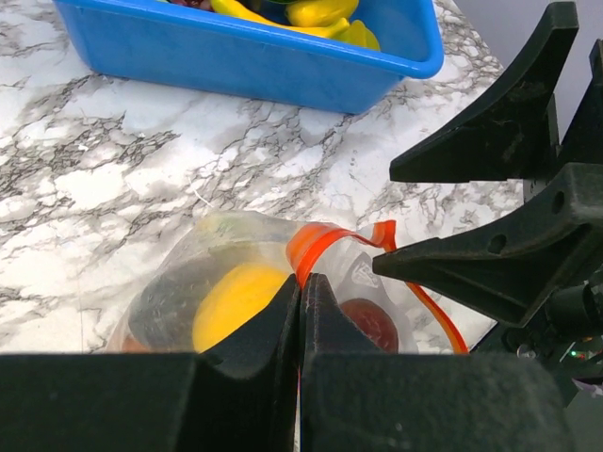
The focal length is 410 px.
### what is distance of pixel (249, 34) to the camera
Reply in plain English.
Pixel (249, 34) lies at roughly 0.359 metres from the camera.

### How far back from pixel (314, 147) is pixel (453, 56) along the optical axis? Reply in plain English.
Behind pixel (314, 147), at a greater camera distance, sits pixel (453, 56), by 0.151 metres.

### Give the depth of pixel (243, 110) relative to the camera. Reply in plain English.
The camera depth at pixel (243, 110) is 0.478 metres.

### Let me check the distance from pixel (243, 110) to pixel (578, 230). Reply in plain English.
The actual distance between pixel (243, 110) and pixel (578, 230) is close to 0.406 metres.

